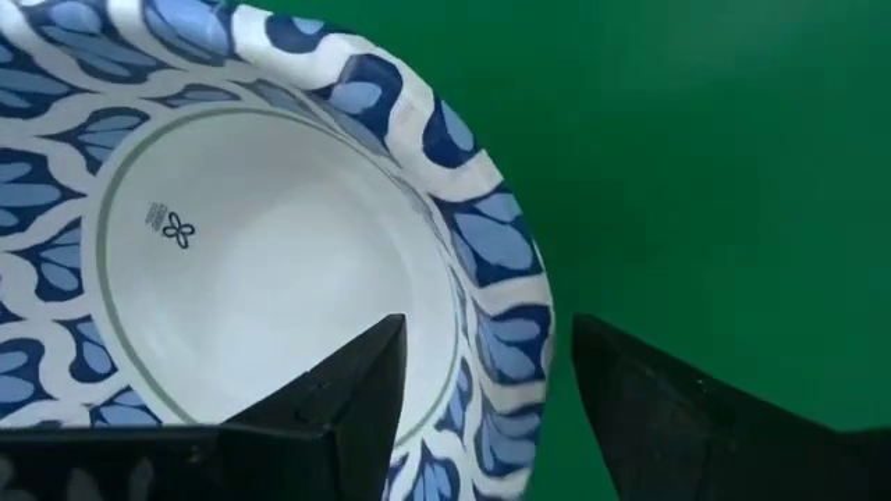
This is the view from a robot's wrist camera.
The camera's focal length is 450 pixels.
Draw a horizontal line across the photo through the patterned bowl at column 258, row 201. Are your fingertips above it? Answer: No.
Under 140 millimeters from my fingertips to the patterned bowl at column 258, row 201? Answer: Yes.
